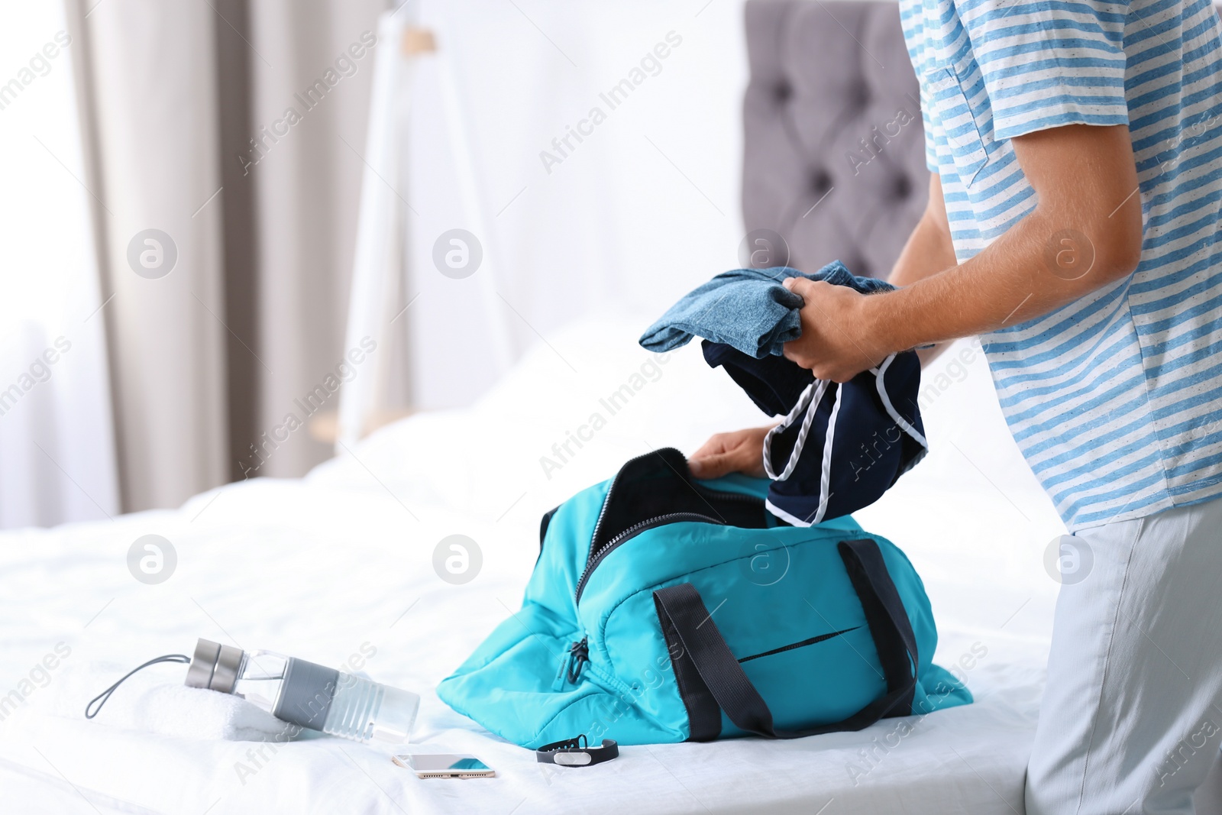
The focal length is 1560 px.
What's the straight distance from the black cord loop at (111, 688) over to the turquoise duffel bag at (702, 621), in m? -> ~0.56 meters.
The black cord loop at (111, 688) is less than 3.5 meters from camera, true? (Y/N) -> Y.
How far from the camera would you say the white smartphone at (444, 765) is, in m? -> ~1.34 meters.
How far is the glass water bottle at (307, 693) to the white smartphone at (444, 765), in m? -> ~0.17 meters.
